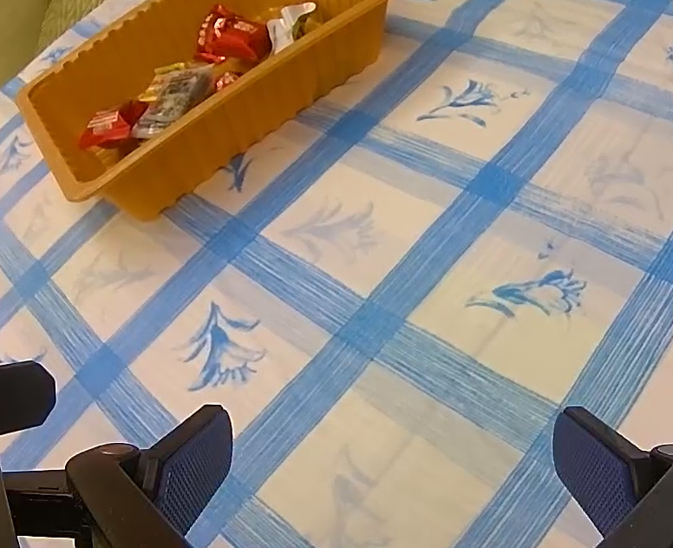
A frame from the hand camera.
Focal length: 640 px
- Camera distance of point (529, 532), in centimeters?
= 23.9
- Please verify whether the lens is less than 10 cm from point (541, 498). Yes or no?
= No.
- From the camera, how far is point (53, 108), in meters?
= 0.500
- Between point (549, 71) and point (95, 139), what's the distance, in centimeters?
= 33.2
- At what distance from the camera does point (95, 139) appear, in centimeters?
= 46.3
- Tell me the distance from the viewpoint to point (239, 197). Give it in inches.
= 16.3
